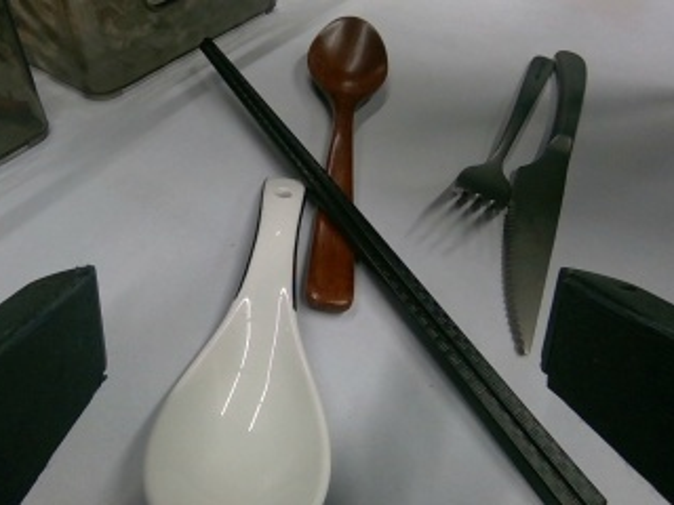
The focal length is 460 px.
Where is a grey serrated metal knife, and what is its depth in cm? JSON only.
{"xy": [540, 198], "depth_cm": 19.4}
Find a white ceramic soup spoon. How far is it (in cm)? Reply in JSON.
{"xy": [249, 388], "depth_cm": 12.2}
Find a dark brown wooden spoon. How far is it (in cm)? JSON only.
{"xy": [340, 135], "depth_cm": 19.9}
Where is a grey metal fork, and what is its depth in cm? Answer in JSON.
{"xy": [502, 148], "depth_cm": 21.8}
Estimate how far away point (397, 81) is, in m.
0.252
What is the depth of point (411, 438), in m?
0.129
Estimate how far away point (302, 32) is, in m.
0.278
